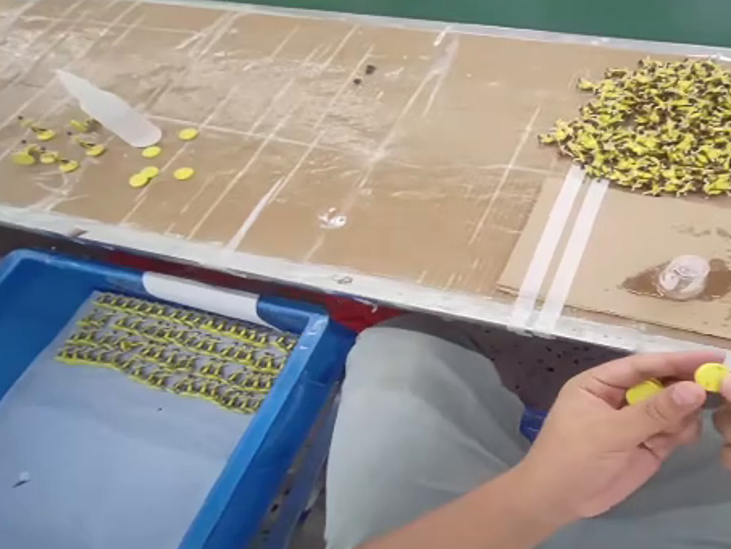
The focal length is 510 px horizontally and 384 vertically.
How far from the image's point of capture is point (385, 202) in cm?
48.5

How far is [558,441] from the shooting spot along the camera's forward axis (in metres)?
0.247

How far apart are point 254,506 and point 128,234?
1.277ft

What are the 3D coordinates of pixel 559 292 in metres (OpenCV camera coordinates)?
(0.151, 0.019, 0.379)

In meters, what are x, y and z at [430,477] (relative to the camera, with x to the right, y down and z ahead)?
(0.056, 0.237, 0.441)

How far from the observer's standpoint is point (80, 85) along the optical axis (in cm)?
56.0

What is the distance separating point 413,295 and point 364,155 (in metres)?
0.205

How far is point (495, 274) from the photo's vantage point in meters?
0.408

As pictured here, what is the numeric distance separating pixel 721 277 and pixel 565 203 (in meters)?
0.154

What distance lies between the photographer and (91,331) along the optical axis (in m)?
0.819

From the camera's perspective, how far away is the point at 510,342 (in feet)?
3.363

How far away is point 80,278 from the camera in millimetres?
822

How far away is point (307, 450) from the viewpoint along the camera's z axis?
630 mm

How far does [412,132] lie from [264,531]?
607 mm

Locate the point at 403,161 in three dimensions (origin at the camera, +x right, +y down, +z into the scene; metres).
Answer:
(0.038, -0.143, 0.503)

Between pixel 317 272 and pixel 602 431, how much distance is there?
30.8 cm

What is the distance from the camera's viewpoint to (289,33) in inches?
25.53
